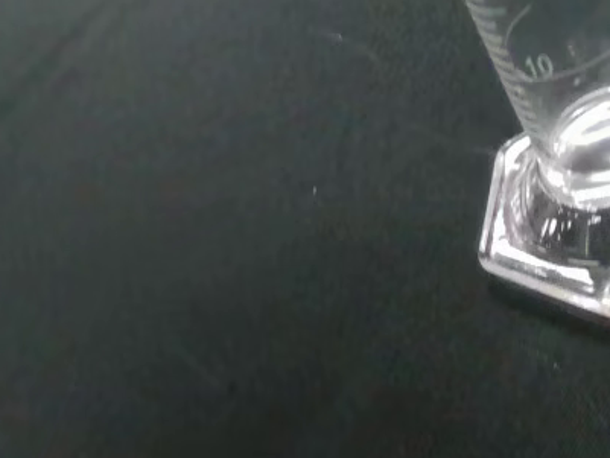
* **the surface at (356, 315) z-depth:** 0.20 m
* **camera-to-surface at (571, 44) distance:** 0.16 m
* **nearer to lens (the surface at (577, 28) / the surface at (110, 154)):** The surface at (577, 28)
